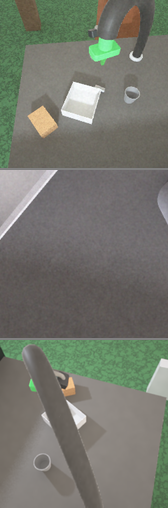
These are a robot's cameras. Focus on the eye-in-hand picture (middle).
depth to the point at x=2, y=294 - 487 millimetres
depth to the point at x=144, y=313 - 539 millimetres
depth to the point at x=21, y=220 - 435 millimetres
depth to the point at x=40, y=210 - 432 millimetres
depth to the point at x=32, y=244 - 454 millimetres
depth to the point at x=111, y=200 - 439 millimetres
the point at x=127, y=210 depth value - 448 millimetres
